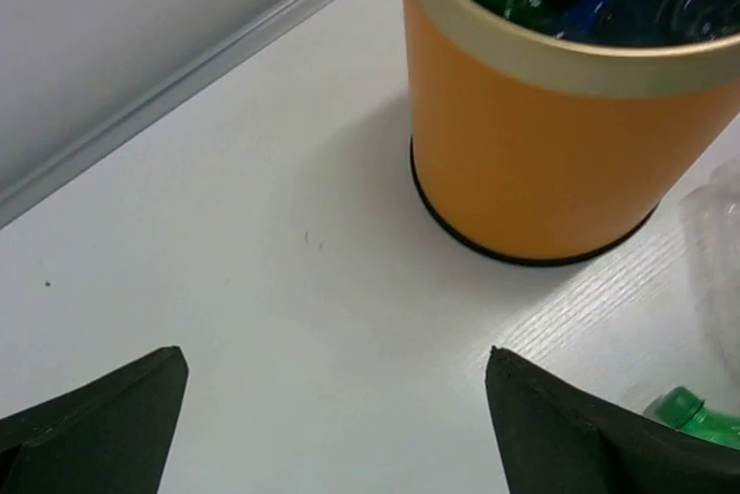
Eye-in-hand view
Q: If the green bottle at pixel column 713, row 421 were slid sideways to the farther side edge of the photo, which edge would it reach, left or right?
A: Left
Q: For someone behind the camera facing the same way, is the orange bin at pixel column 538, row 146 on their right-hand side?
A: Yes
